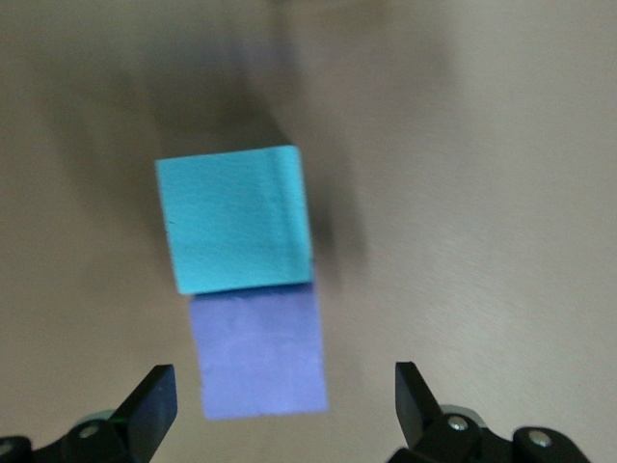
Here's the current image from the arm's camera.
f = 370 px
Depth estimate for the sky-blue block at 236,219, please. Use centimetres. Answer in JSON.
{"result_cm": 16.3}

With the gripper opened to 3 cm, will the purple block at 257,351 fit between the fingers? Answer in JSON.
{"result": false}

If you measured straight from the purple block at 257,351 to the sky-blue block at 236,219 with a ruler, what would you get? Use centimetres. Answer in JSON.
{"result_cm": 6.2}

